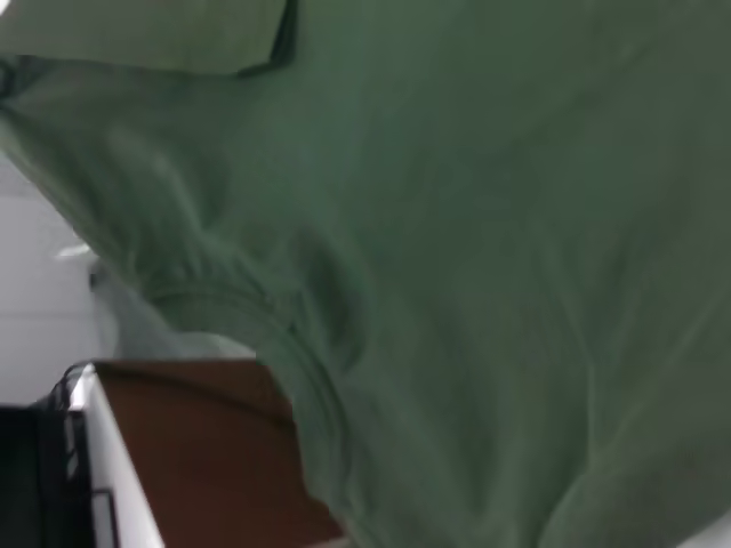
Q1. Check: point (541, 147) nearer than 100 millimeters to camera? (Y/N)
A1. N

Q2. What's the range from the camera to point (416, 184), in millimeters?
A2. About 266 millimeters.

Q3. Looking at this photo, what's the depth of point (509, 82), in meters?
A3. About 0.240 meters.

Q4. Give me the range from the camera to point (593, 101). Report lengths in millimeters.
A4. 219 millimeters or so.

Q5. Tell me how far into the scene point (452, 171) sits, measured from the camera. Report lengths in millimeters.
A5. It's roughly 254 millimeters from the lens.

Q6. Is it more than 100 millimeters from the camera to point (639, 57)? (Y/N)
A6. Y

